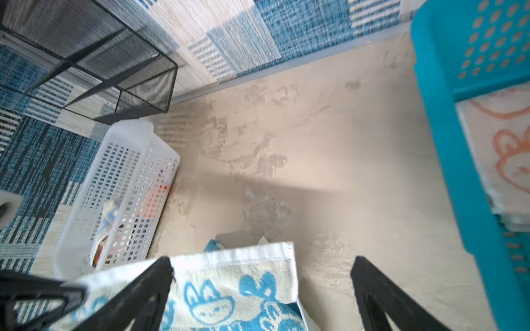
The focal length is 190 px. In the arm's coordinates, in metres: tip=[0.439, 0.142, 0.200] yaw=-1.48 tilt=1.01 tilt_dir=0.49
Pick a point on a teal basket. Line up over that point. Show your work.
Teal basket: pixel (470, 36)
Going straight down, the gripper lands at: (335, 260)
Error right in the picture ~ 0.168 m
Error up in the picture ~ 0.183 m
Picture right, in the arm's axes = (cos(yaw), sin(yaw)) = (cos(-1.48), sin(-1.48)) = (0.091, -0.996)
Picture up, in the arm's axes = (-sin(yaw), cos(yaw)) = (0.996, 0.091)
Move = error right * picture right + error up * picture up = 0.168 * (0.091, -0.996) + 0.183 * (0.996, 0.091) = (0.198, -0.151) m
Target = tip + move = (0.439, 0.142) + (0.198, -0.151) = (0.637, -0.009) m
Distance to move = sqrt(0.198**2 + (-0.151)**2) = 0.249 m
Lined up before moving (within 0.02 m)? 0.249 >= 0.02, so no
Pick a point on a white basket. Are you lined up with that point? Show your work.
White basket: pixel (142, 191)
Going straight down, the gripper lands at: (335, 260)
Error right in the picture ~ -0.347 m
Error up in the picture ~ 0.120 m
Picture right, in the arm's axes = (cos(yaw), sin(yaw)) = (cos(-1.48), sin(-1.48)) = (0.091, -0.996)
Picture up, in the arm's axes = (-sin(yaw), cos(yaw)) = (0.996, 0.091)
Move = error right * picture right + error up * picture up = -0.347 * (0.091, -0.996) + 0.120 * (0.996, 0.091) = (0.088, 0.357) m
Target = tip + move = (0.439, 0.142) + (0.088, 0.357) = (0.527, 0.499) m
Distance to move = sqrt(0.088**2 + 0.357**2) = 0.368 m
Lined up (within 0.02 m)? 0.368 >= 0.02, so no
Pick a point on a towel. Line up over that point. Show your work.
Towel: pixel (232, 290)
Going straight down, the gripper lands at: (335, 260)
Error right in the picture ~ -0.084 m
Error up in the picture ~ -0.023 m
Picture right, in the arm's axes = (cos(yaw), sin(yaw)) = (cos(-1.48), sin(-1.48)) = (0.091, -0.996)
Picture up, in the arm's axes = (-sin(yaw), cos(yaw)) = (0.996, 0.091)
Move = error right * picture right + error up * picture up = -0.084 * (0.091, -0.996) + (-0.023) * (0.996, 0.091) = (-0.031, 0.082) m
Target = tip + move = (0.439, 0.142) + (-0.031, 0.082) = (0.408, 0.224) m
Distance to move = sqrt((-0.031)**2 + 0.082**2) = 0.088 m
Lined up before moving (within 0.02 m)? 0.088 >= 0.02, so no
